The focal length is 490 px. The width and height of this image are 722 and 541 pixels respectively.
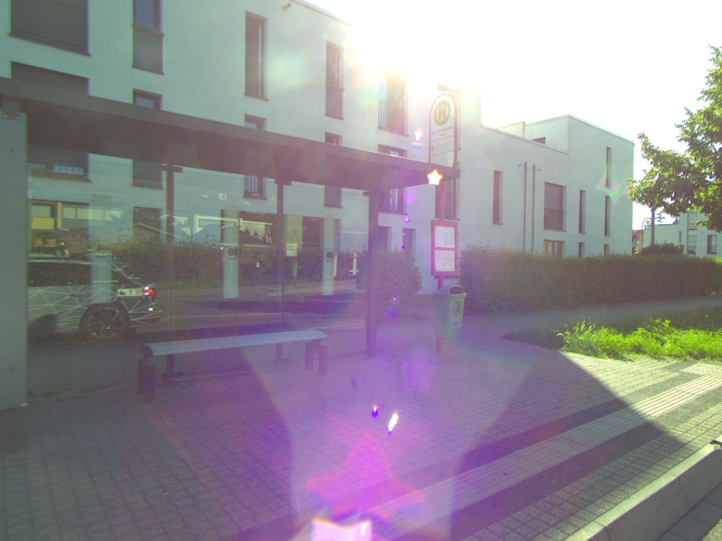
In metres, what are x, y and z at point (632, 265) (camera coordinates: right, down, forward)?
(9.55, -0.16, 16.41)

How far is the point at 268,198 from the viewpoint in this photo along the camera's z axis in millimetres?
14730

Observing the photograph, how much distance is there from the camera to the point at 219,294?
8.23m

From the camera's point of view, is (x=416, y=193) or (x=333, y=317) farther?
(x=416, y=193)

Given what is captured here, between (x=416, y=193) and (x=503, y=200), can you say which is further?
(x=503, y=200)

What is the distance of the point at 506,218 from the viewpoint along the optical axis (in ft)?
71.8

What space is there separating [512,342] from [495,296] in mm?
4653

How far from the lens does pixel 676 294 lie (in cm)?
1981

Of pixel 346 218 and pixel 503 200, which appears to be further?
pixel 503 200

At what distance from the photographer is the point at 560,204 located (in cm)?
2507

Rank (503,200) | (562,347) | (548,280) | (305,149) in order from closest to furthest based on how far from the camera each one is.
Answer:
1. (305,149)
2. (562,347)
3. (548,280)
4. (503,200)

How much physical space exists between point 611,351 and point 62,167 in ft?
40.3

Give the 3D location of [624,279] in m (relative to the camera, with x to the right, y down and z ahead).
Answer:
(9.03, 0.29, 16.02)

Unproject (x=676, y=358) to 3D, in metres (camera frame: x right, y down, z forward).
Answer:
(4.62, 1.23, 6.80)

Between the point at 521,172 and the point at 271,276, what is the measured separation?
1725 cm

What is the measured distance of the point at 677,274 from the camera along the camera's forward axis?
18755 mm

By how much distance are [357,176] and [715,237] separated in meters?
66.9

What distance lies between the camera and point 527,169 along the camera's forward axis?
22.7m

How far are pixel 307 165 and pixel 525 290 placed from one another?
9.39 metres

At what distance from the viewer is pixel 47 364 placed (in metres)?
5.82

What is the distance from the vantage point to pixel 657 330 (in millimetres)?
8697

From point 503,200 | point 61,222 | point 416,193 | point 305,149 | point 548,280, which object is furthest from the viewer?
point 503,200

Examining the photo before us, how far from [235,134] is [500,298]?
9736 millimetres
